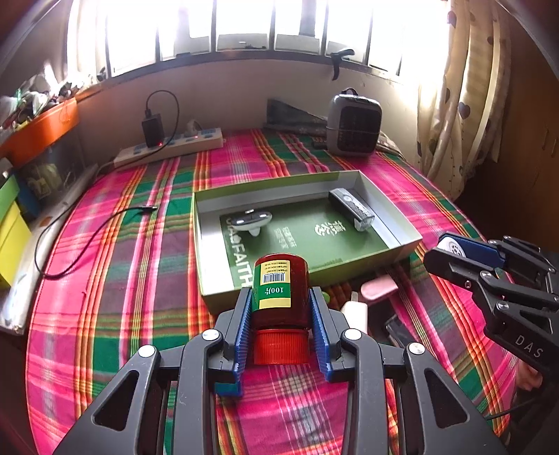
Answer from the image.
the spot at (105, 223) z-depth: 23 centimetres
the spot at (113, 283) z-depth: 19 centimetres
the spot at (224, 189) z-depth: 25 centimetres
